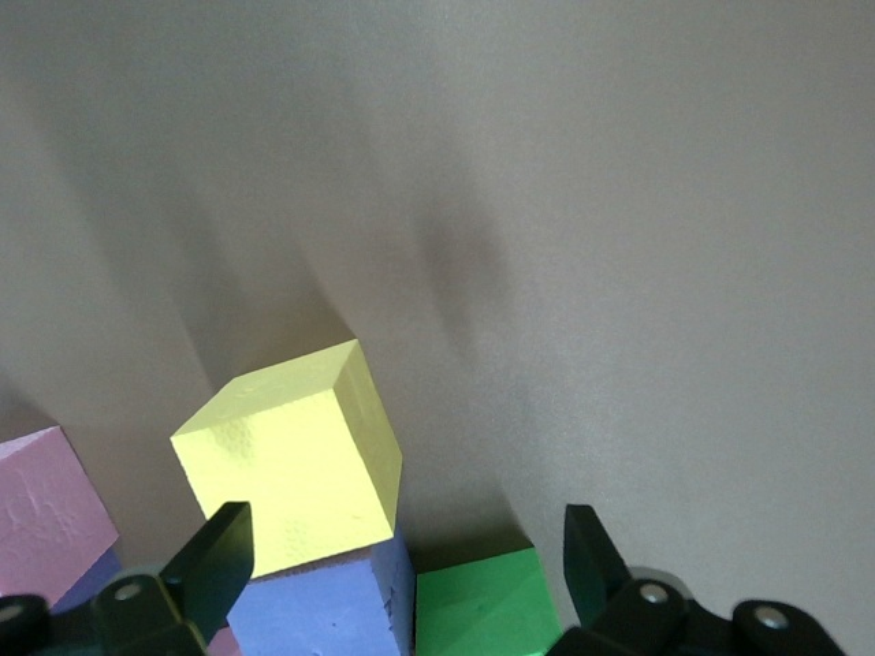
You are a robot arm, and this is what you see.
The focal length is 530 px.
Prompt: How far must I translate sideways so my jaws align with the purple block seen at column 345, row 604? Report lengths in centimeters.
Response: 2.5 cm left

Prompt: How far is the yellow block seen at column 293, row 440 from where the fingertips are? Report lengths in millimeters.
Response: 48 mm

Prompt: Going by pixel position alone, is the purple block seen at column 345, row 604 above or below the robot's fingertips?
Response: below

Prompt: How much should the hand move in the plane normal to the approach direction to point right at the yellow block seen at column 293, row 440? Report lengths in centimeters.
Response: 3.9 cm left, 2.6 cm up

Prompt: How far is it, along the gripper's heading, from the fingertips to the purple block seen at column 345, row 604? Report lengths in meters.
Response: 0.024 m

